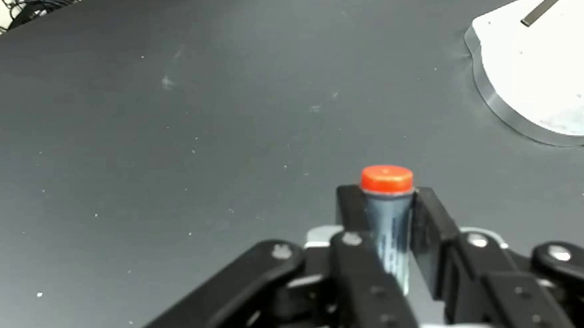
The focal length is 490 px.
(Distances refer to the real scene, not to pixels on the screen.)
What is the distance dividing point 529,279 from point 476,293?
0.037 feet

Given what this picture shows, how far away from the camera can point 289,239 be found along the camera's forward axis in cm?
36.2

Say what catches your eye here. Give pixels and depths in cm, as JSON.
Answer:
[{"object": "metal plate", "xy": [565, 66], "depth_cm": 49.8}]

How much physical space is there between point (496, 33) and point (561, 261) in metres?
0.448

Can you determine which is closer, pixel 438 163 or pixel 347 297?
pixel 347 297

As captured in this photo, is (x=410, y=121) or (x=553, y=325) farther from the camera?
(x=410, y=121)

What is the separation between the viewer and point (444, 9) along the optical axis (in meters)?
0.542

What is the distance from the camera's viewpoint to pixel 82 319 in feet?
1.011

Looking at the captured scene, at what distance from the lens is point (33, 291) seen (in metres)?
0.312

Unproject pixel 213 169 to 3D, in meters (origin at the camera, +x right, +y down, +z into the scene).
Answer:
(-0.061, 0.004, 0.381)

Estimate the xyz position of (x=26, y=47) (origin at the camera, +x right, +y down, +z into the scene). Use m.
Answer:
(-0.220, -0.097, 0.410)

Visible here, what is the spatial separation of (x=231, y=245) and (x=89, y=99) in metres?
0.167

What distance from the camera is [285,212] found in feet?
1.222

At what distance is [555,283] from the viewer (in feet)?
0.377

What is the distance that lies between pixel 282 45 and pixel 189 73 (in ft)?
0.312

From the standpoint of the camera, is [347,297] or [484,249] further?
[484,249]

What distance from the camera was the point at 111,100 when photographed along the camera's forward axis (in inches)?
15.67

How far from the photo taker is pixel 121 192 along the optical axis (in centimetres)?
35.7
